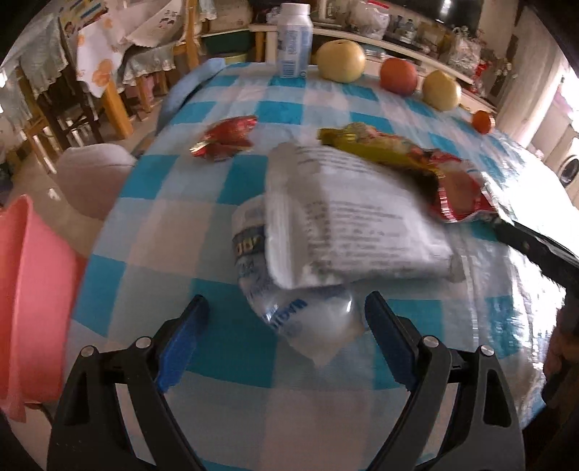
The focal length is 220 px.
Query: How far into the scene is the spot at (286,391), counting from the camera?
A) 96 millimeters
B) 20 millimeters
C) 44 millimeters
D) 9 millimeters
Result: A) 96 millimeters
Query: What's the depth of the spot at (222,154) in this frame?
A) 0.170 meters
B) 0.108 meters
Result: A) 0.170 meters
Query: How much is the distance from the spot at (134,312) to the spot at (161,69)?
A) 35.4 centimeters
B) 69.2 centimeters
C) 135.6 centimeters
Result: C) 135.6 centimeters
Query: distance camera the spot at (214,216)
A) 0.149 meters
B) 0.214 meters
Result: A) 0.149 meters
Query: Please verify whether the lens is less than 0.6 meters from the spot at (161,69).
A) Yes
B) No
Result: B) No
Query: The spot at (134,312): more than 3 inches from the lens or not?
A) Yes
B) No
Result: A) Yes
